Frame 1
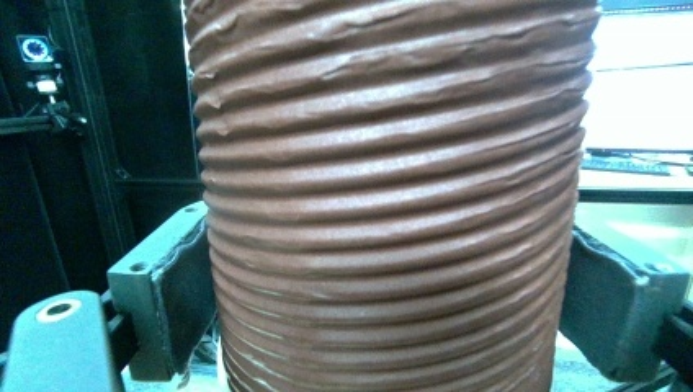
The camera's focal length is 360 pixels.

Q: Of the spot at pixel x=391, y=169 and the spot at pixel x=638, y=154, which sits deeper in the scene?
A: the spot at pixel x=638, y=154
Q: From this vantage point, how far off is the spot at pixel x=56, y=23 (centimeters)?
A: 105.0 cm
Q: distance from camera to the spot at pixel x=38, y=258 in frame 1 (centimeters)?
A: 107.5 cm
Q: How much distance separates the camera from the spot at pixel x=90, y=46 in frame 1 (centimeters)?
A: 111.4 cm
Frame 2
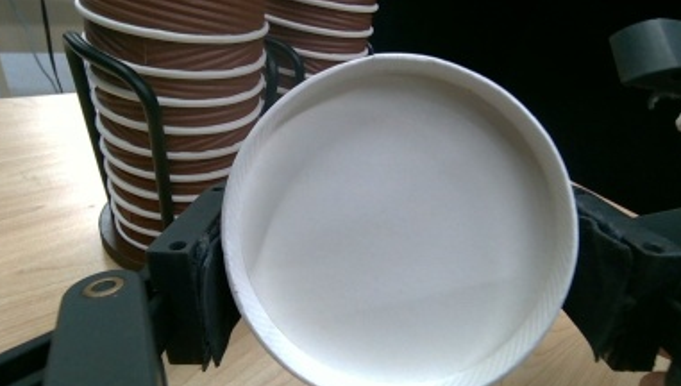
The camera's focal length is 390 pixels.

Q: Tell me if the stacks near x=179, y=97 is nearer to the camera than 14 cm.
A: no
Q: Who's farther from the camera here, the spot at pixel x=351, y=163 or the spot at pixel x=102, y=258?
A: the spot at pixel x=102, y=258
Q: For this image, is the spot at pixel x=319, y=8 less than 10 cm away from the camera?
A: no
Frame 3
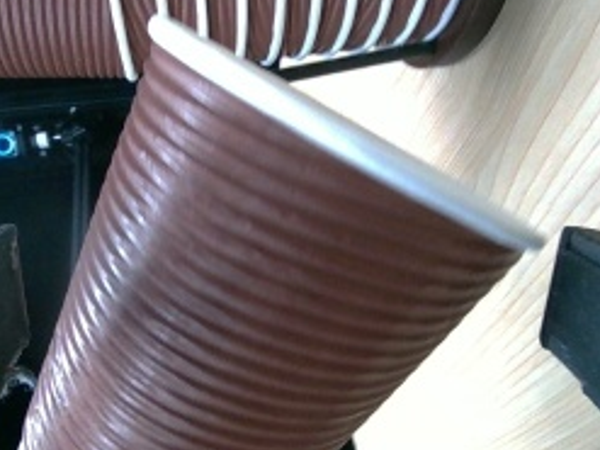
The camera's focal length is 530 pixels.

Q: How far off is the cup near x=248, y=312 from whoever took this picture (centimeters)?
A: 8.3 cm
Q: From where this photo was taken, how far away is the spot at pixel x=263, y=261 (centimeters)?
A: 7.9 cm
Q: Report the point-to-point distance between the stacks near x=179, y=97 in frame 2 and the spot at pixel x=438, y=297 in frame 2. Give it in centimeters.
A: 15.2 cm
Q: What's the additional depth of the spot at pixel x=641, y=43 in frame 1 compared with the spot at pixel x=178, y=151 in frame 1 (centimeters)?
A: 22.8 cm
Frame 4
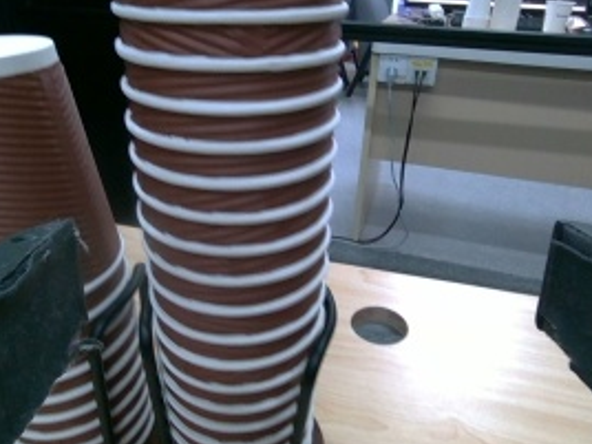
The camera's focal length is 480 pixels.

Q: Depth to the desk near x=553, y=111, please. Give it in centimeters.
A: 143.7 cm
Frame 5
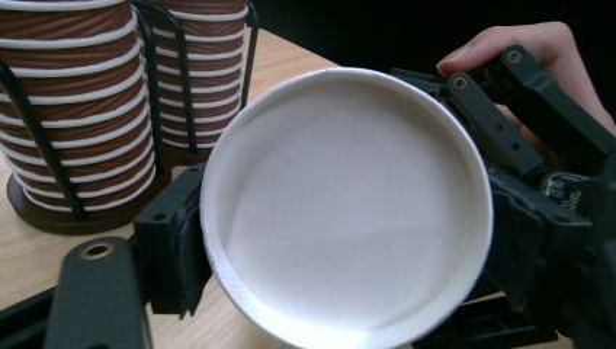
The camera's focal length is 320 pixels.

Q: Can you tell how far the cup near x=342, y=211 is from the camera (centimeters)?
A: 8.2 cm
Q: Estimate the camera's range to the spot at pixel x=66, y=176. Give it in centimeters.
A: 18.5 cm
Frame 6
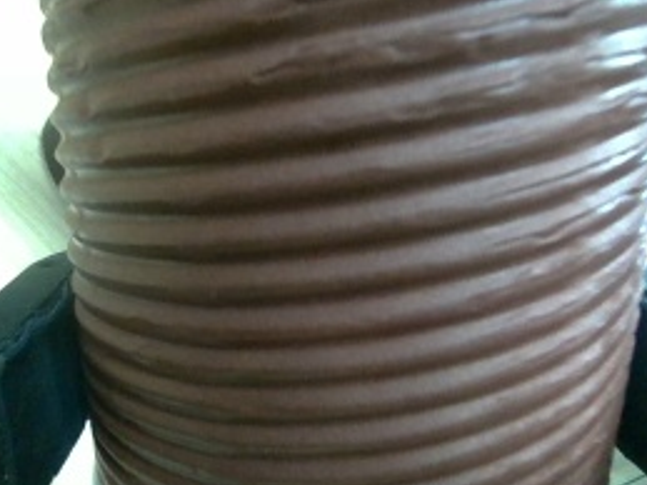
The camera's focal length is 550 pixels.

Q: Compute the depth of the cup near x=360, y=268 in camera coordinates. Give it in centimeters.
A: 4.8 cm
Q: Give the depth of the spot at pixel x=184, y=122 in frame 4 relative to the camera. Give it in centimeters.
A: 16.2 cm
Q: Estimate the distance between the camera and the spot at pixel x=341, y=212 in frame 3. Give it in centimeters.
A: 7.6 cm
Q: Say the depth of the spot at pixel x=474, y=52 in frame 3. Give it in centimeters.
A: 22.9 cm
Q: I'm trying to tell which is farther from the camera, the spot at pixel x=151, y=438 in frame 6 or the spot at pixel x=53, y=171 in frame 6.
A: the spot at pixel x=53, y=171 in frame 6
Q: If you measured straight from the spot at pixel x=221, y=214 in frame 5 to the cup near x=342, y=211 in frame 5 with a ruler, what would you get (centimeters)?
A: 3.1 cm
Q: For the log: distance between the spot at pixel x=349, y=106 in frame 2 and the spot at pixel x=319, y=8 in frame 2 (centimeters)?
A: 18.4 cm
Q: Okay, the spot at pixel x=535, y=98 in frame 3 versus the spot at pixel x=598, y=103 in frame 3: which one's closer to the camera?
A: the spot at pixel x=598, y=103 in frame 3
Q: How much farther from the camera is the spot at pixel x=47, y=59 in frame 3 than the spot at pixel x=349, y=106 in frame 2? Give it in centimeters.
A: 10.6 cm
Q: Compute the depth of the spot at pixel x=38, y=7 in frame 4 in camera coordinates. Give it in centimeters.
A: 124.9 cm
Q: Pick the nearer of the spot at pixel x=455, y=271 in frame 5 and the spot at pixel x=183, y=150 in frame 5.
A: the spot at pixel x=455, y=271 in frame 5
